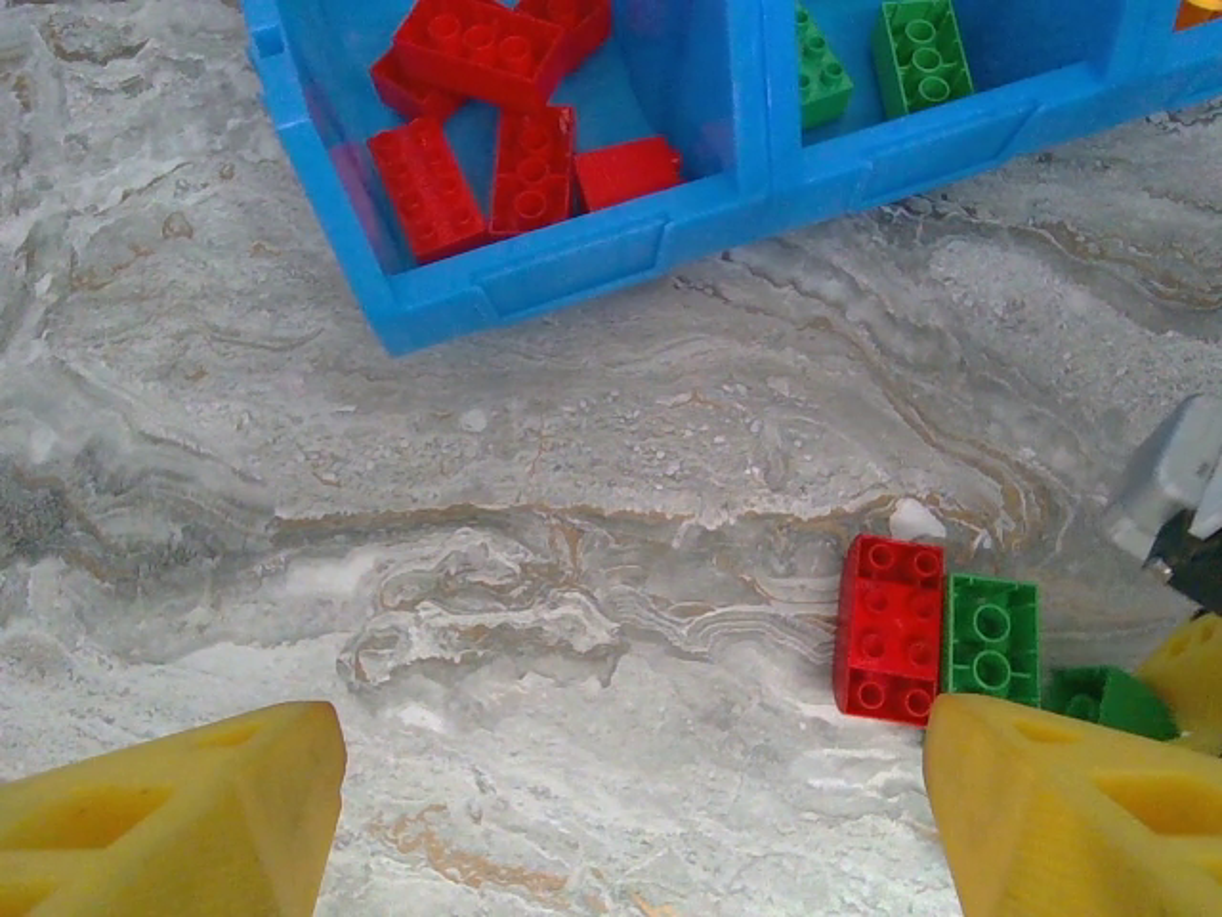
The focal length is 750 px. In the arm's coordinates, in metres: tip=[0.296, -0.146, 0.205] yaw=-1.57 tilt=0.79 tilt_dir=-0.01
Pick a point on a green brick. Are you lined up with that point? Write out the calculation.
Green brick: pixel (919, 46)
Where the gripper would land if it went straight down: (624, 732)
Gap right in the image ≈ 0.130 m
Gap up in the image ≈ 0.285 m
Image right, in the arm's axes = (cos(yaw), sin(yaw)) = (cos(-1.57), sin(-1.57)) = (0.001, -1.000)
Image up, in the arm's axes = (-sin(yaw), cos(yaw)) = (1.000, 0.001)
Move = gap right × image right + gap up × image up = 0.130 × (0.001, -1.000) + 0.285 × (1.000, 0.001) = (0.285, -0.130) m
New position = tip + move = (0.296, -0.146) + (0.285, -0.130) = (0.581, -0.276) m
Length of the move = √(0.285² + (-0.130)²) = 0.313 m
Lined up (within 0.02 m)? 0.313 ≥ 0.02, so no
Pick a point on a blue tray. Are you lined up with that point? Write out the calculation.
Blue tray: pixel (694, 71)
Where the gripper would land if it went straight down: (624, 732)
Gap right in the image ≈ 0.025 m
Gap up in the image ≈ 0.224 m
Image right, in the arm's axes = (cos(yaw), sin(yaw)) = (cos(-1.57), sin(-1.57)) = (0.001, -1.000)
Image up, in the arm's axes = (-sin(yaw), cos(yaw)) = (1.000, 0.001)
Move = gap right × image right + gap up × image up = 0.025 × (0.001, -1.000) + 0.224 × (1.000, 0.001) = (0.224, -0.025) m
New position = tip + move = (0.296, -0.146) + (0.224, -0.025) = (0.520, -0.171) m
Length of the move = √(0.224² + (-0.025)²) = 0.225 m
Lined up (within 0.02 m)? 0.225 ≥ 0.02, so no
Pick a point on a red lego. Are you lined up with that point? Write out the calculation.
Red lego: pixel (413, 157)
Where the gripper would land if it went straight down: (624, 732)
Gap right in the image ≈ -0.089 m
Gap up in the image ≈ 0.226 m
Image right, in the arm's axes = (cos(yaw), sin(yaw)) = (cos(-1.57), sin(-1.57)) = (0.001, -1.000)
Image up, in the arm's axes = (-sin(yaw), cos(yaw)) = (1.000, 0.001)
Move = gap right × image right + gap up × image up = -0.089 × (0.001, -1.000) + 0.226 × (1.000, 0.001) = (0.226, 0.089) m
New position = tip + move = (0.296, -0.146) + (0.226, 0.089) = (0.522, -0.057) m
Length of the move = √(0.226² + 0.089²) = 0.243 m
Lined up (within 0.02 m)? 0.243 ≥ 0.02, so no
